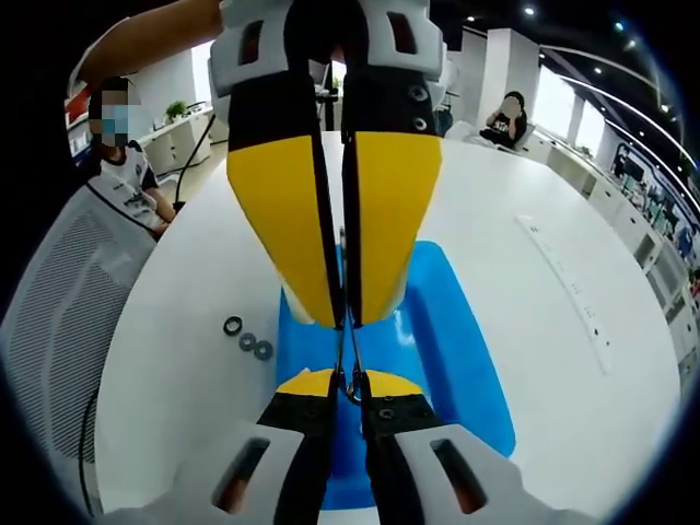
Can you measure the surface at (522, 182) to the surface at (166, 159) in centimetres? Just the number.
396.0
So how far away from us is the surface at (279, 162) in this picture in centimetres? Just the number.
4.5
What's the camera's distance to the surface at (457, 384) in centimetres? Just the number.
13.4
